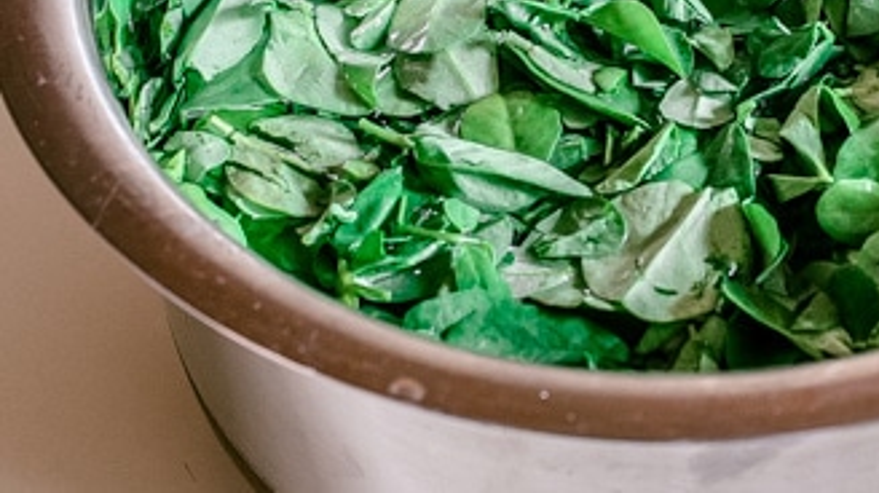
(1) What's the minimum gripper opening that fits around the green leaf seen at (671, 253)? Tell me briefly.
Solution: Looks like 0.023m.
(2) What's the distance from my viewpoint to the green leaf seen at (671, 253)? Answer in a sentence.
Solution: Its depth is about 0.485m.
